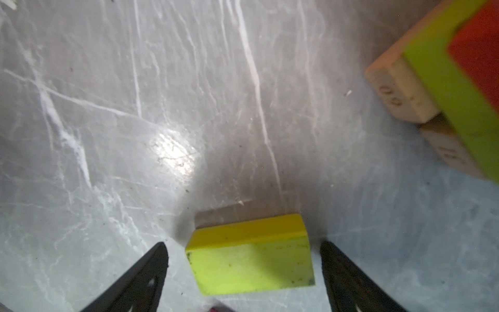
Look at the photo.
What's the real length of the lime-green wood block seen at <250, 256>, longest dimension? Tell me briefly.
Around 6.0 centimeters long.
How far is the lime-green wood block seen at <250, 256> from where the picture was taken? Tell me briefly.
Close to 8.5 centimeters.
